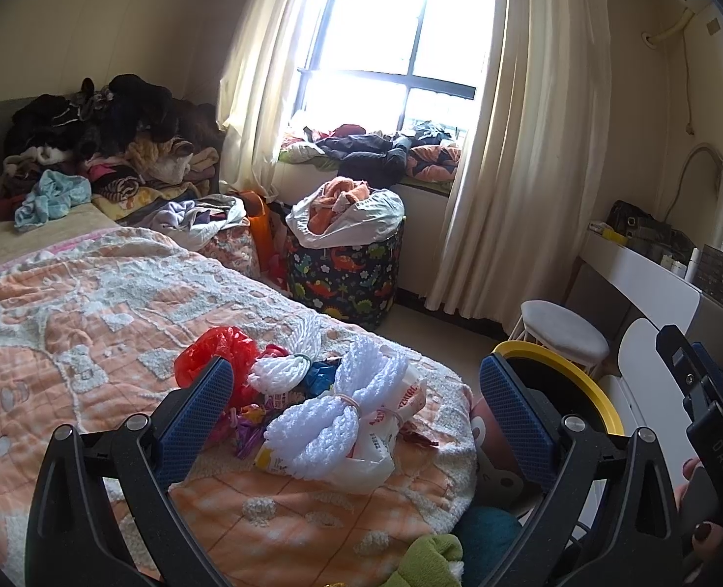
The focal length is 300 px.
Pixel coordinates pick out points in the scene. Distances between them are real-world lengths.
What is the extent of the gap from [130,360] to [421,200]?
1.386m

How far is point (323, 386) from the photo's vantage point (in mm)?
296

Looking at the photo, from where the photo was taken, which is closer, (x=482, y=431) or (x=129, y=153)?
(x=482, y=431)

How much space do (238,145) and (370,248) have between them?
1.080m

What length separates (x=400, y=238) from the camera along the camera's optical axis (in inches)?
52.47

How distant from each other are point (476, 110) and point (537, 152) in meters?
0.329

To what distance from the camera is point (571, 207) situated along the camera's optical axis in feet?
3.485

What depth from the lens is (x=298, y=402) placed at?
0.939 feet

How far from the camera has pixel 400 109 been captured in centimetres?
193.4

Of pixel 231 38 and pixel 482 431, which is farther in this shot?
pixel 231 38

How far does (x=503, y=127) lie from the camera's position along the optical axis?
1058mm

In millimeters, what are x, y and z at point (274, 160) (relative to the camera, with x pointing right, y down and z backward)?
(-499, -769, -1584)

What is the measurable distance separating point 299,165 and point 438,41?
1.460 m

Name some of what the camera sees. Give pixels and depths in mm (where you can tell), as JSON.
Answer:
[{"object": "red plastic bag", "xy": [213, 349]}, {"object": "dinosaur-print laundry basket", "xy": [347, 265], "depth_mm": 1199}, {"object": "white printed plastic bag", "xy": [377, 457], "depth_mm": 196}]

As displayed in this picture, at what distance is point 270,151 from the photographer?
153.2 centimetres

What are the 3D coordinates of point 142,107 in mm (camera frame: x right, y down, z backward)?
(-1122, -939, -1022)

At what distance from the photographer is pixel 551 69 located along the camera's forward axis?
2.899 ft

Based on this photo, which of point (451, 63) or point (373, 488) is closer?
point (373, 488)
